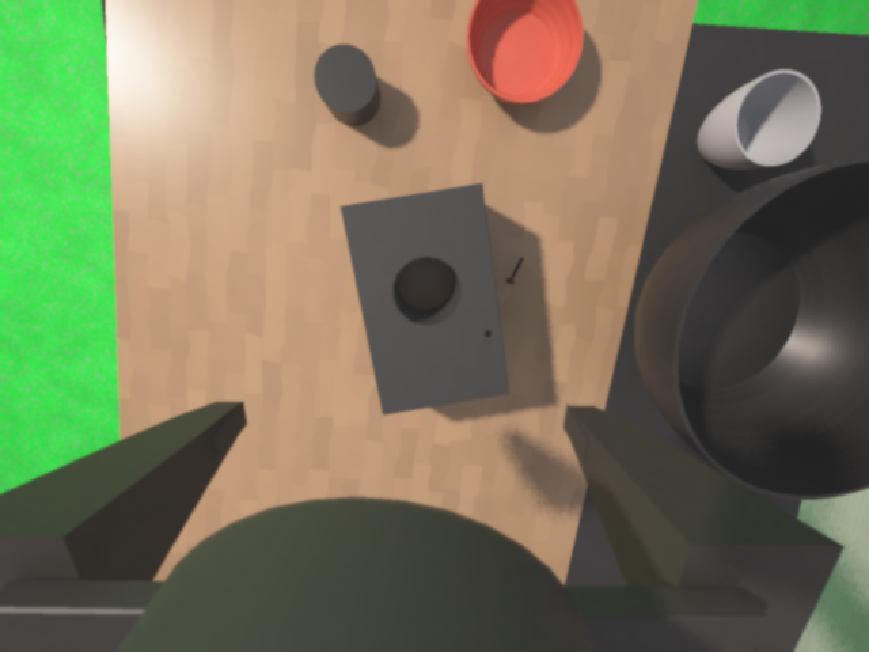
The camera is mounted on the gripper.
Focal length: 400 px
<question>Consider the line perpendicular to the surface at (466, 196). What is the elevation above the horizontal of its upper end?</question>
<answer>about 90°</answer>
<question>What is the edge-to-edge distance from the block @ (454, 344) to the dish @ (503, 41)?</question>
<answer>about 5.3 centimeters</answer>
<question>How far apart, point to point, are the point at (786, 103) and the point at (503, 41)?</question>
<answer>about 17.3 centimeters</answer>
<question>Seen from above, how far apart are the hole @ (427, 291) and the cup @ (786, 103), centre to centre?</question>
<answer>about 21.8 centimeters</answer>
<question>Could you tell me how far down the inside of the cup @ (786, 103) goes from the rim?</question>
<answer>about 3.9 centimeters</answer>
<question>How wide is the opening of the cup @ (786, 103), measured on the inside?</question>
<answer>about 4.6 centimeters</answer>
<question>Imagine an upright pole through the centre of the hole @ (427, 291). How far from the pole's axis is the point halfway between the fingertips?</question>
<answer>about 3.2 centimeters</answer>
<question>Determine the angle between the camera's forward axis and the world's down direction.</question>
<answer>about 12°</answer>
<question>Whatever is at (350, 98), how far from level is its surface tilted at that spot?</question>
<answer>about 0°</answer>
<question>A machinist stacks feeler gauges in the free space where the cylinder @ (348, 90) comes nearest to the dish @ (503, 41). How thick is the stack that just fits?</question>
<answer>about 5.3 centimeters</answer>
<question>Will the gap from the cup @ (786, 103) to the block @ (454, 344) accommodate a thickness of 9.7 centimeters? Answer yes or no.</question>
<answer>yes</answer>
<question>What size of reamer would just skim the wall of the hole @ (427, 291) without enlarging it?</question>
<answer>about 3.8 centimeters</answer>
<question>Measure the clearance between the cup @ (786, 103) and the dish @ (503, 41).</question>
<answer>about 9.0 centimeters</answer>
